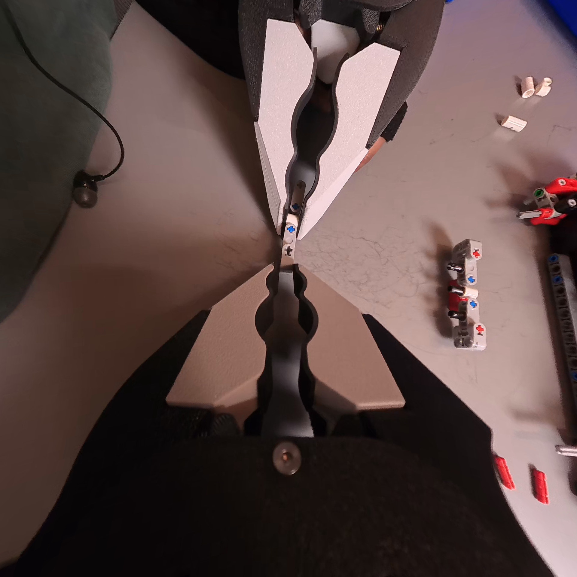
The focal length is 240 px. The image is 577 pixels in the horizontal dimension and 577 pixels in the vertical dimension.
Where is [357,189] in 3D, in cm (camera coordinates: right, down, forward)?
(5.2, -7.5, 18.4)

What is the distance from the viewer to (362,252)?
6.72 inches

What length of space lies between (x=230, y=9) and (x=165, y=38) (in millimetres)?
60

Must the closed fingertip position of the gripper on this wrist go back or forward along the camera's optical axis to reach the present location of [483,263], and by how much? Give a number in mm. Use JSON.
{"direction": "forward", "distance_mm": 25}

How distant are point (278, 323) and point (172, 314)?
0.065 metres

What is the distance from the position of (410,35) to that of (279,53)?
0.060 m

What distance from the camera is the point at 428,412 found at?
0.062 meters

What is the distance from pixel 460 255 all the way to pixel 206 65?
0.249 meters

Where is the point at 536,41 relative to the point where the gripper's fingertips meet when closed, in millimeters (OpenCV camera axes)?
(256, -241, 97)

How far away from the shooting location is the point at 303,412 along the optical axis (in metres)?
0.140

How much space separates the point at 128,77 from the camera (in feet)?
0.623

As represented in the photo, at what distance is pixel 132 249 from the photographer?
0.511ft

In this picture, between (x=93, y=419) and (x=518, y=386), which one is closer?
(x=93, y=419)

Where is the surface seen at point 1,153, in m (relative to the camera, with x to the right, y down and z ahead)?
(-0.162, -0.077, 0.137)

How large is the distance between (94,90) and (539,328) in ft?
1.197

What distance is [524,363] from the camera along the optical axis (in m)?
0.161

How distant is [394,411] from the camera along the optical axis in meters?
0.062

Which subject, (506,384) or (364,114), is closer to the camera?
(364,114)

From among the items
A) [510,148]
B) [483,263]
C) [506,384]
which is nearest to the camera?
[506,384]

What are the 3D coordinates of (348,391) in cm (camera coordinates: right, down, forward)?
(1.6, 2.8, 6.7)

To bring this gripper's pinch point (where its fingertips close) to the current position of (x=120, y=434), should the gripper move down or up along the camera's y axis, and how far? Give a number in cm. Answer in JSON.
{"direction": "down", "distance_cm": 4.9}

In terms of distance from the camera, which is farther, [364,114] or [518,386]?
[518,386]

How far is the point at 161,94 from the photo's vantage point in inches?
7.44

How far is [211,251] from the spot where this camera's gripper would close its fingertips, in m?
0.053

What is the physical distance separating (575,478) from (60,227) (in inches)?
13.87

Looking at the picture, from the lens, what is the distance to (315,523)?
0.136 feet

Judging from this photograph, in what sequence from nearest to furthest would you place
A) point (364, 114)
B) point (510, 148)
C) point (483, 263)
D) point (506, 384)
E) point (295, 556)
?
point (295, 556) < point (364, 114) < point (506, 384) < point (483, 263) < point (510, 148)
